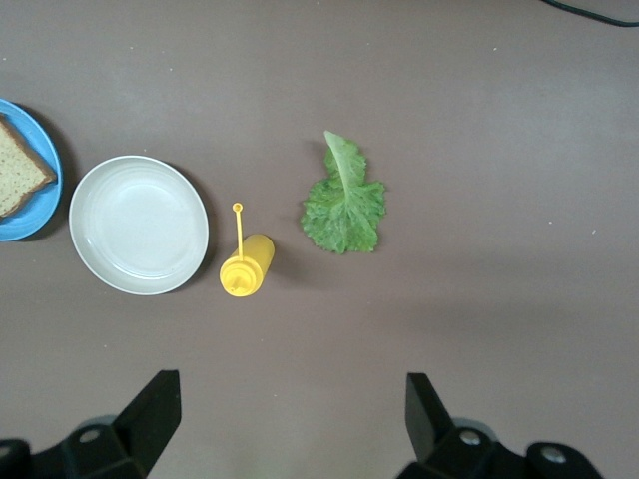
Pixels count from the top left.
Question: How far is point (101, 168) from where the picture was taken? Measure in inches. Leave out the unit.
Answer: 21

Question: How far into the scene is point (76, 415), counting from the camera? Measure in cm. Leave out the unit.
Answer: 63

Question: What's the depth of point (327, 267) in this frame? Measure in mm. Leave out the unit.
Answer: 570

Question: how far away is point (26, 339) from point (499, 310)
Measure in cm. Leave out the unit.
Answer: 74

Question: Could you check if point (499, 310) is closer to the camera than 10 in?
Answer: no

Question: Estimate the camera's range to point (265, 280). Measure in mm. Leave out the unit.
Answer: 576

